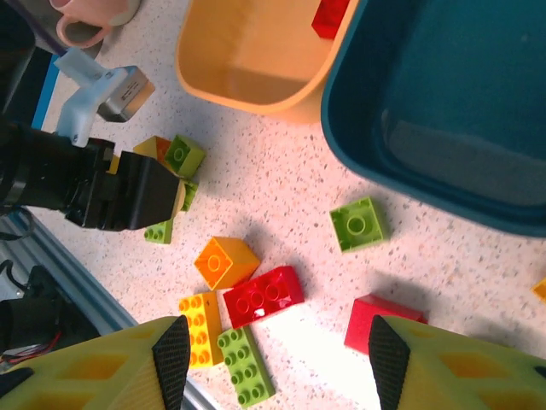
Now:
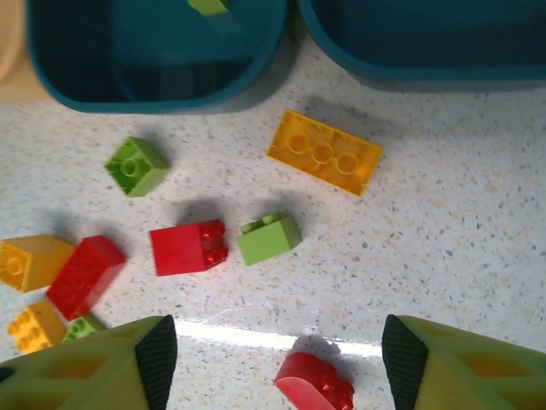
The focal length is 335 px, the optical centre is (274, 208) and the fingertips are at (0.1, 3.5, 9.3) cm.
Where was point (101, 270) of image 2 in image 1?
[285, 304]
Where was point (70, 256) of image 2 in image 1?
[255, 271]
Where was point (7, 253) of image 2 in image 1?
[213, 248]
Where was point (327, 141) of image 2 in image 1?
out of view
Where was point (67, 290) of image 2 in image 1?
[244, 302]
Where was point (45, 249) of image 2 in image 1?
[242, 260]
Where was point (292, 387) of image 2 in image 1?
out of view
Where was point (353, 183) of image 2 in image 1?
out of view
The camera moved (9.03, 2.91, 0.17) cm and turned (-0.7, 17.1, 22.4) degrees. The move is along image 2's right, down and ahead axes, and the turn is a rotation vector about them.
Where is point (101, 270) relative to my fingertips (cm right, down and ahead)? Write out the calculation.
Match in image 1: (285, 304)
Lens distortion: small
With the camera's turn undone = (285, 304) rotated by (0.7, -17.1, -22.4) degrees = (222, 309)
Parallax in x = 222 - 101 = 121 px
Pixels from centre = 222 - 274 = -52 px
Depth = (focal length * move right - pixels from centre * move ahead) / parallax = (335 * 9.03 - (-52) * 0.17) / 121 = (3025.05 - (-8.84)) / 121 = 3033.89 / 121 = 25.1 cm
Right of the camera = (x - centre x) * depth / focal length = (101 - 274) * 25.1 / 335 = -13.0 cm
Down from the camera = (y - centre y) * depth / focal length = (270 - 208) * 25.1 / 335 = 4.6 cm
Offset = (right, down, depth) - fingertips = (-13.0, 4.6, 25.1) - (0.1, 3.5, 9.3) = (-13.1, 1.1, 15.8) cm
Would the fingertips close on that exact spot? no
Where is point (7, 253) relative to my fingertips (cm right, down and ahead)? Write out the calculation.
Match in image 1: (213, 248)
Lens distortion: small
With the camera's turn undone = (213, 248) rotated by (0.7, -17.1, -22.4) degrees = (125, 290)
Parallax in x = 125 - 7 = 118 px
Pixels from centre = 125 - 274 = -149 px
Depth = (focal length * move right - pixels from centre * move ahead) / parallax = (335 * 9.03 - (-149) * 0.17) / 118 = (3025.05 - (-25.33)) / 118 = 3050.38 / 118 = 25.9 cm
Right of the camera ≈ -20.9 cm
Down from the camera ≈ 3.5 cm
Offset = (right, down, depth) - fingertips = (-20.9, 3.5, 25.9) - (0.1, 3.5, 9.3) = (-21.0, 0.0, 16.6) cm
Would the fingertips close on that exact spot? no
